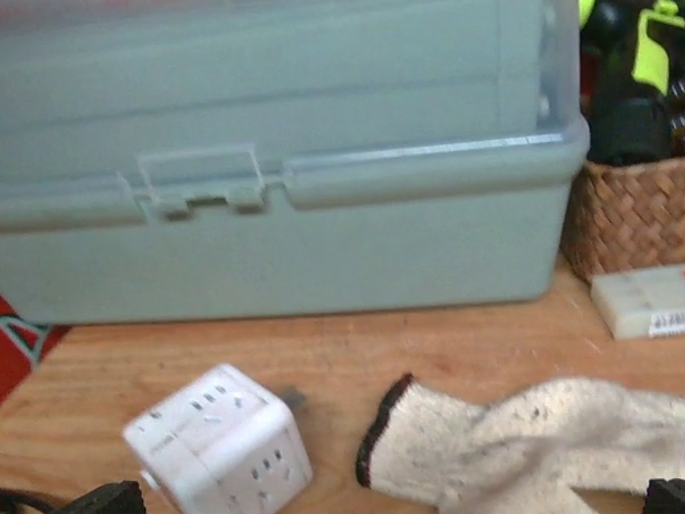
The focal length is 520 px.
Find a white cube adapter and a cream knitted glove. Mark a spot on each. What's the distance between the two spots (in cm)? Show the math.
White cube adapter: pixel (223, 457), depth ≈ 21.0 cm
Cream knitted glove: pixel (579, 457), depth ≈ 20.3 cm
Offset in the image plane ≈ 14.3 cm
Depth offset = 21.0 - 20.3 = 0.7 cm
Total distance = sqrt(offset in the image plane^2 + depth offset^2) = sqrt(14.3^2 + 0.7^2) = 14.3 cm
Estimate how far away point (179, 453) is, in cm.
21.0
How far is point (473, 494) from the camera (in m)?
0.22
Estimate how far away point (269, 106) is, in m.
0.28
